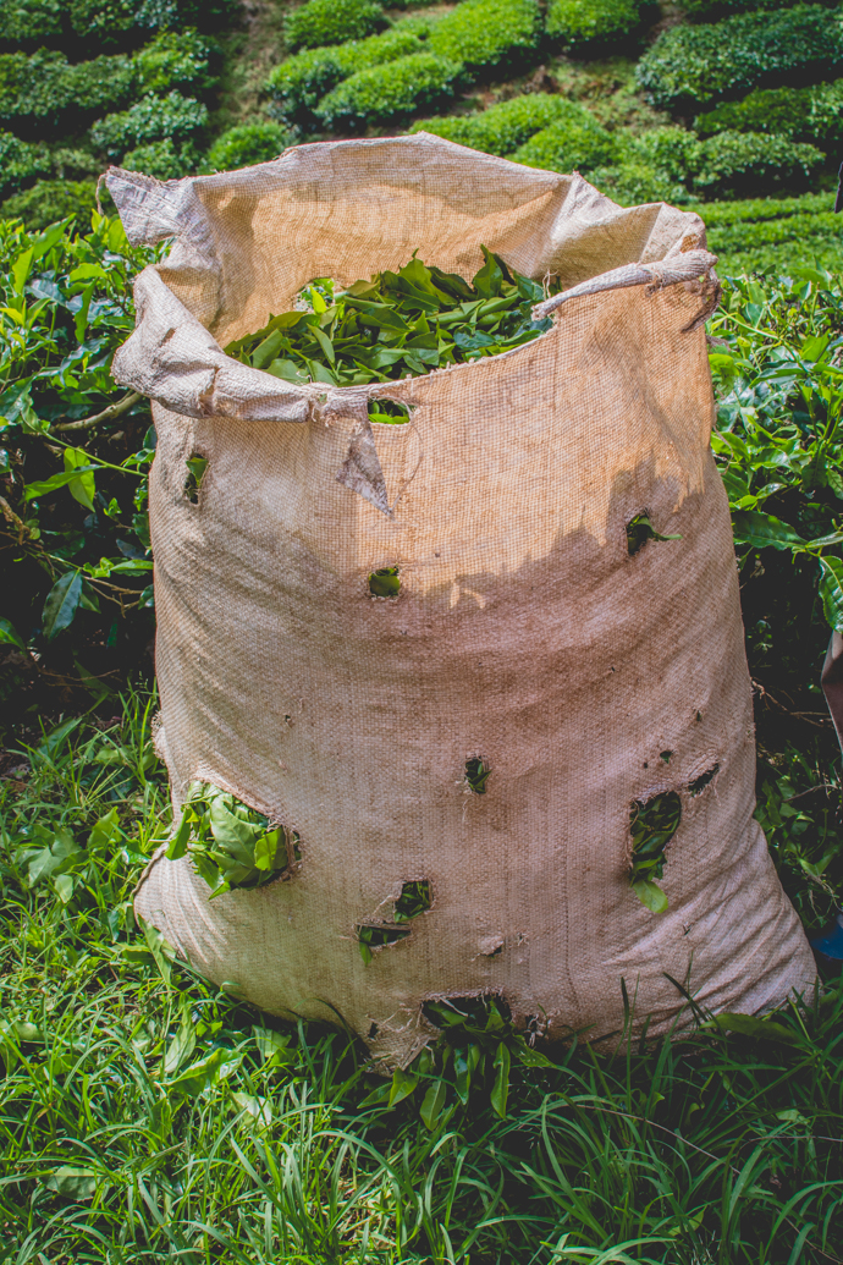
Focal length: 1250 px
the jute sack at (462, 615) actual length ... 0.89 m
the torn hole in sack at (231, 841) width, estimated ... 0.13 m
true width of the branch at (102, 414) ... 0.01 m
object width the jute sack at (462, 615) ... 0.57 m
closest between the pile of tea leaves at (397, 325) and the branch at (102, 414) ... the pile of tea leaves
